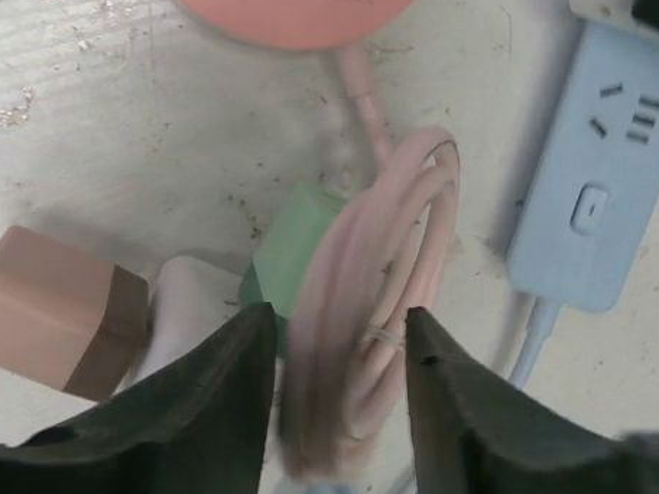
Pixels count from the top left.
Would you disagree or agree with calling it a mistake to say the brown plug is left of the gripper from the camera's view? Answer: disagree
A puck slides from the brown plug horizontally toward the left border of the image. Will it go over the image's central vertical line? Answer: no
